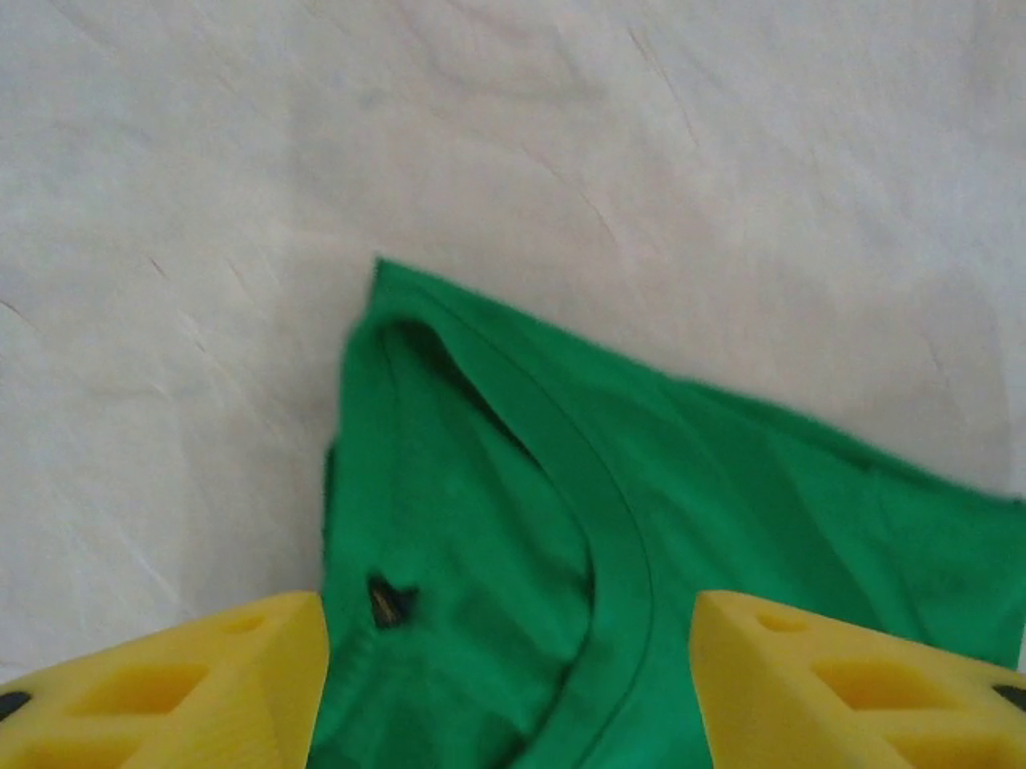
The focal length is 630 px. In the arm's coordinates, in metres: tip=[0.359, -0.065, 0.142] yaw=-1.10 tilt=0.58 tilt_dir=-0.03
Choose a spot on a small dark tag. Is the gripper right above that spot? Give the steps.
Small dark tag: at (387, 603)
Where the gripper would land: (396, 512)
Offset right in the picture: about -0.003 m
Offset up in the picture: about -0.028 m
Picture right, in the arm's axes = (cos(yaw), sin(yaw)) = (cos(-1.10), sin(-1.10)) = (0.454, -0.891)
Picture up, in the arm's axes = (-sin(yaw), cos(yaw)) = (0.891, 0.454)
Move = offset right * picture right + offset up * picture up = -0.003 * (0.454, -0.891) + (-0.028) * (0.891, 0.454) = (-0.026, -0.010) m
New position = tip + move = (0.359, -0.065) + (-0.026, -0.010) = (0.333, -0.075) m
Length of the move = sqrt((-0.026)^2 + (-0.010)^2) = 0.028 m
Lined up (within 0.02 m)? 0.028 >= 0.02, so no
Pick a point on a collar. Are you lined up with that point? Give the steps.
Collar: at (618, 529)
Where the gripper would land: (396, 512)
Offset right in the picture: about 0.078 m
Offset up in the picture: about -0.008 m
Picture right, in the arm's axes = (cos(yaw), sin(yaw)) = (cos(-1.10), sin(-1.10)) = (0.454, -0.891)
Picture up, in the arm's axes = (-sin(yaw), cos(yaw)) = (0.891, 0.454)
Move = offset right * picture right + offset up * picture up = 0.078 * (0.454, -0.891) + (-0.008) * (0.891, 0.454) = (0.028, -0.073) m
New position = tip + move = (0.359, -0.065) + (0.028, -0.073) = (0.387, -0.138) m
Length of the move = sqrt(0.028^2 + (-0.073)^2) = 0.078 m
Lined up (within 0.02 m)? 0.078 >= 0.02, so no
